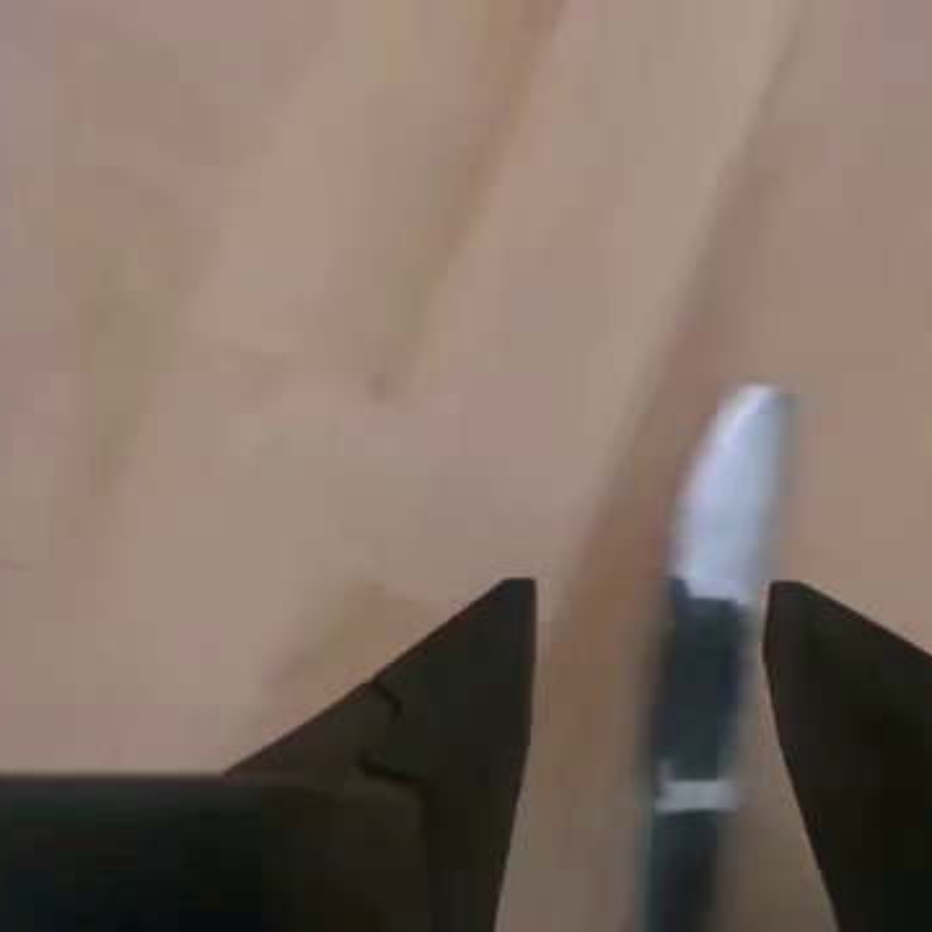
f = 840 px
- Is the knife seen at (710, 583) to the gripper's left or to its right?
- right
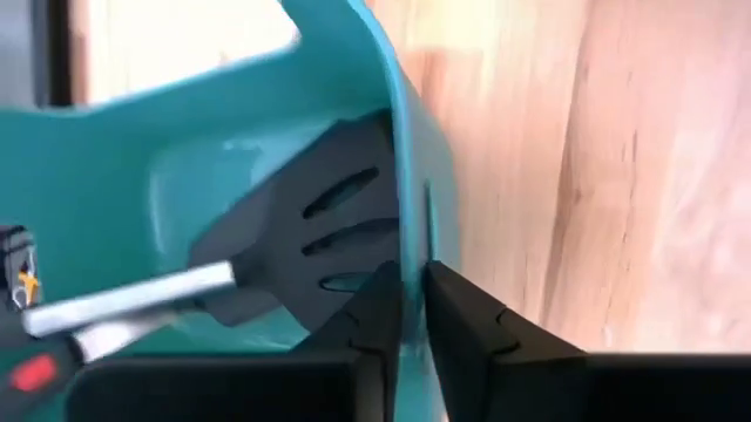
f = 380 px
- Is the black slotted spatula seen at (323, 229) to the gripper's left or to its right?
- left
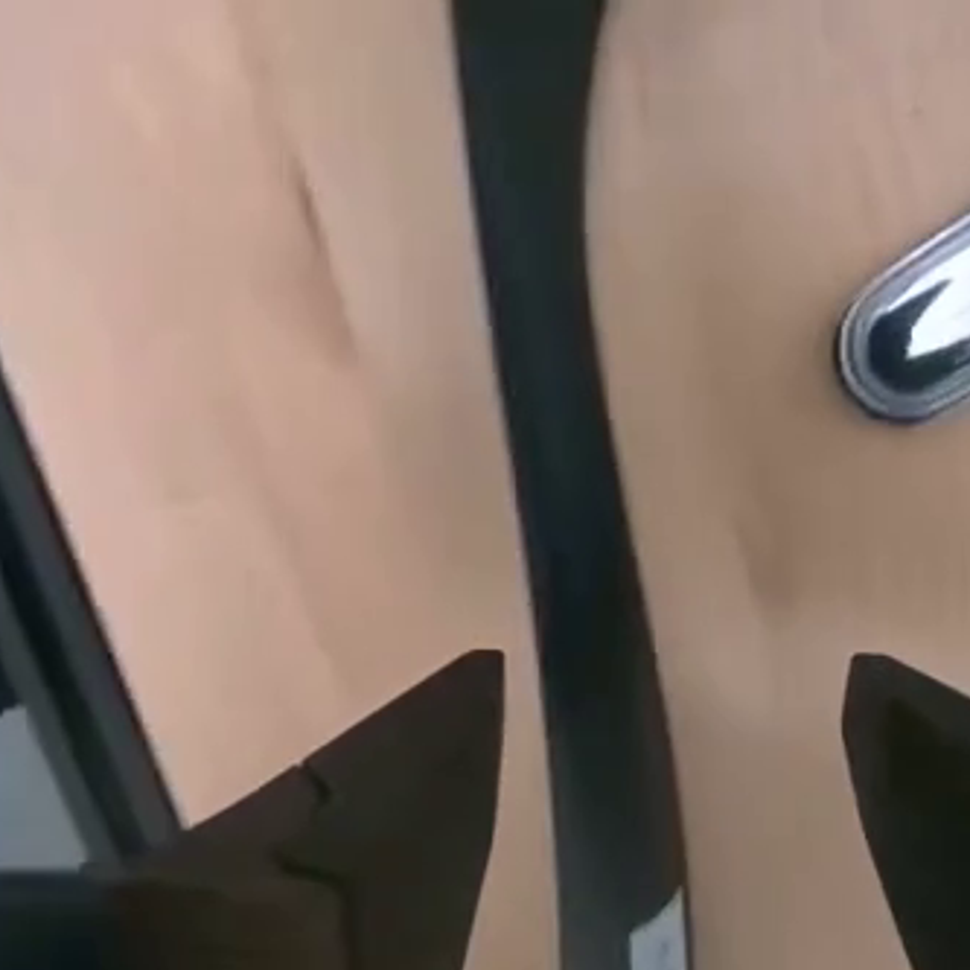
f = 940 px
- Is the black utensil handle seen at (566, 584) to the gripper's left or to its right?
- left
